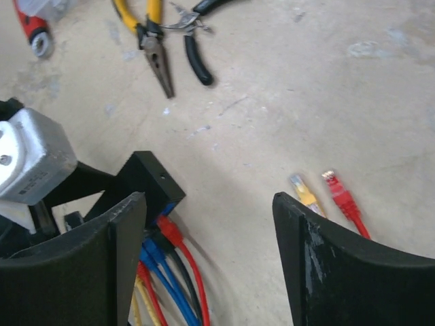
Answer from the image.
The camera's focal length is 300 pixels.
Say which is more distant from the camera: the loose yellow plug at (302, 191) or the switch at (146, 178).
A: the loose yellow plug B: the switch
B
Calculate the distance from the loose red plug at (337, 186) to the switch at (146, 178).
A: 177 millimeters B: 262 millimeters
A
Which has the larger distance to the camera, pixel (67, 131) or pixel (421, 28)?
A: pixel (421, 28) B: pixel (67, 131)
B
